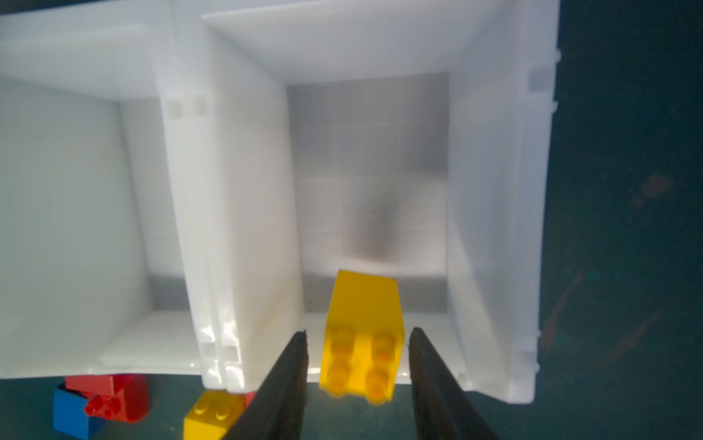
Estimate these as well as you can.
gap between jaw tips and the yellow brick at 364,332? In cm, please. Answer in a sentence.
The separation between the fingertips and the yellow brick at 364,332 measures 0.8 cm.
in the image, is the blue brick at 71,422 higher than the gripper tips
Nope.
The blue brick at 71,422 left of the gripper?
yep
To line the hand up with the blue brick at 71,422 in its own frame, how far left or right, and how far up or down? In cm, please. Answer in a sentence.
Aligning the claw with the blue brick at 71,422 in the gripper frame takes 23.0 cm to the left and 15.4 cm down.
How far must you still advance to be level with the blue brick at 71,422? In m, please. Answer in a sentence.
The along-axis distance from the fingertips to the blue brick at 71,422 works out to 0.048 m.
